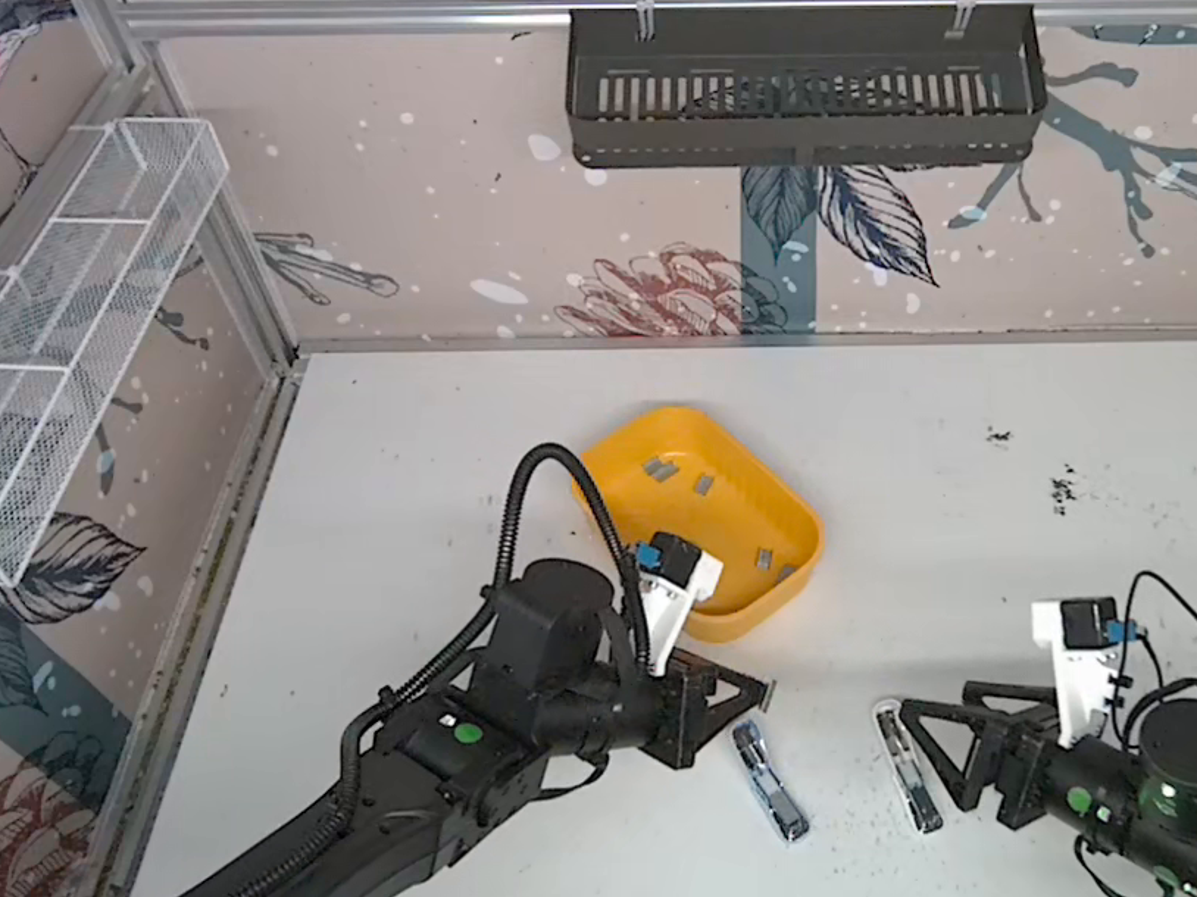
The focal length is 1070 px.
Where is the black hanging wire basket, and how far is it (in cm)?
(737, 90), 107.4 cm
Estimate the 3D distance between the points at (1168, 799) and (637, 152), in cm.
65.0
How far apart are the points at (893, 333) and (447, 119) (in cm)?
55.2
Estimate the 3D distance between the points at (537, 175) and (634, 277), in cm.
16.4
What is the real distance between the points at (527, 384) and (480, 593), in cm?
62.7
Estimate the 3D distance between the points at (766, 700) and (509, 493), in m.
0.262
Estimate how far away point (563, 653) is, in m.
0.638
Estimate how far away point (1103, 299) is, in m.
1.230
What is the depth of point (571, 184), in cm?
112.9
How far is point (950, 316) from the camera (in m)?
1.252
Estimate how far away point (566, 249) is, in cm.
119.0
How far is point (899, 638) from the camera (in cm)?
99.4
